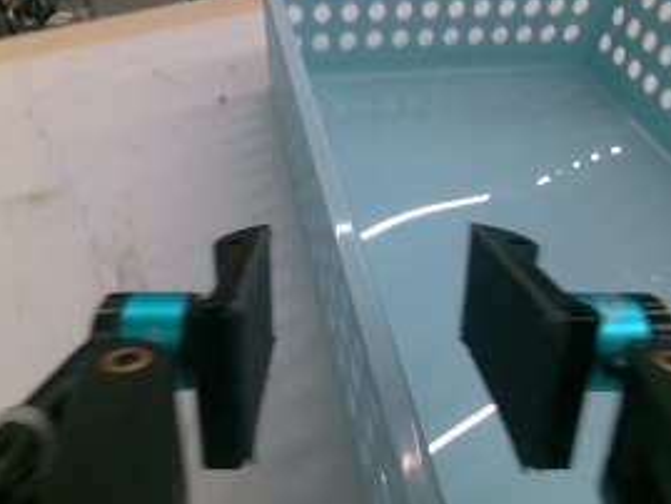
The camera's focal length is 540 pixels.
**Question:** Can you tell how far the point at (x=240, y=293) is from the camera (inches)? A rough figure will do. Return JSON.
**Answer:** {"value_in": 3}

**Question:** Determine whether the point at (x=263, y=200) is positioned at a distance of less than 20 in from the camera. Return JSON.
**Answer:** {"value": true}

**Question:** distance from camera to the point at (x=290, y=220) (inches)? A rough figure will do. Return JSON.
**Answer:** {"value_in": 9}

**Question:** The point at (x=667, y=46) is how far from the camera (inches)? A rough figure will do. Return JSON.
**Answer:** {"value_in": 11}

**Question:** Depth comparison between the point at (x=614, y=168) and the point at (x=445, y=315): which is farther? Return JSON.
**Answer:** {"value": "point at (x=614, y=168)"}

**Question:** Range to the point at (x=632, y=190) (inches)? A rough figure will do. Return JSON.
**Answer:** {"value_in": 10}

